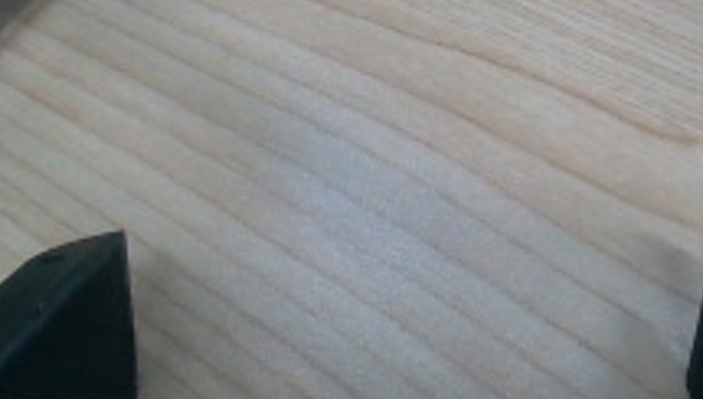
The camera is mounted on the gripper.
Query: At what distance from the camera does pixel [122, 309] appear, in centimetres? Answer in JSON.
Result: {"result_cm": 8.5}
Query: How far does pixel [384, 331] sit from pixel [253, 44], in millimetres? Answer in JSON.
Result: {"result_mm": 60}
